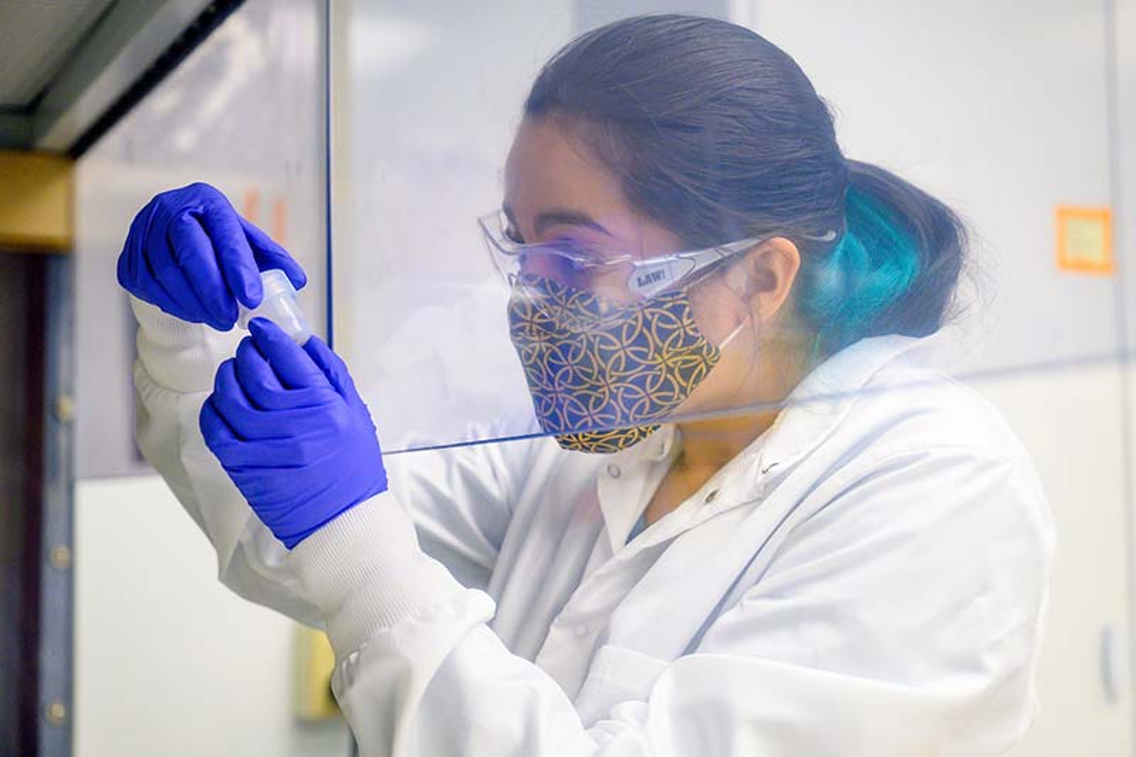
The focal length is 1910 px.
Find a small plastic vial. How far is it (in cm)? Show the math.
Location: (279, 307)
Edge pixels: (260, 271), (304, 341)
Span in pixels = sqrt((304 - 260)^2 + (341 - 271)^2) = 83 px
Physical span: about 4.7 cm
Distance = focal length * physical span / span in pixels = 1910 * 4.7 / 83 = 108.2 cm
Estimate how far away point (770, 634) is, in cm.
107.1
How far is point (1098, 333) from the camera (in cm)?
116.0
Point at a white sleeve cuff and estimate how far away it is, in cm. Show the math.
Location: (369, 573)
Edge pixels: (303, 585), (435, 560)
Span in pixels = sqrt((435 - 303)^2 + (585 - 560)^2) = 134 px
Physical span: about 7.4 cm
Distance = focal length * physical span / span in pixels = 1910 * 7.4 / 134 = 105.5 cm
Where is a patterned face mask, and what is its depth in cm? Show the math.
Location: (605, 360)
Edge pixels: (511, 337), (702, 379)
Span in pixels = sqrt((702 - 511)^2 + (379 - 337)^2) = 196 px
Physical span: about 10.3 cm
Distance = focal length * physical span / span in pixels = 1910 * 10.3 / 196 = 100.4 cm
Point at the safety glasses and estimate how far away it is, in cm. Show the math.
Location: (599, 262)
Edge pixels: (489, 250), (758, 242)
Span in pixels = sqrt((758 - 489)^2 + (250 - 242)^2) = 269 px
Physical span: about 13.9 cm
Distance = focal length * physical span / span in pixels = 1910 * 13.9 / 269 = 98.7 cm
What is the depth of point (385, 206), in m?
0.975
